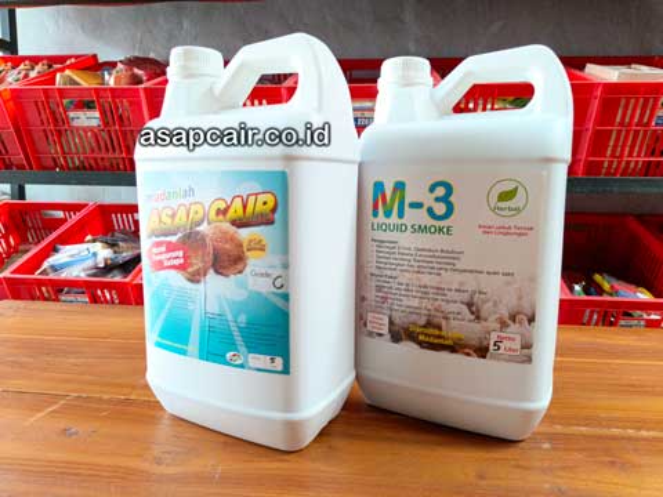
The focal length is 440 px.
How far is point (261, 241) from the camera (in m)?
0.333
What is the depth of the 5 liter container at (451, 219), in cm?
41.8
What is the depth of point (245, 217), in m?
0.333
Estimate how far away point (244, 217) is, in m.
0.333
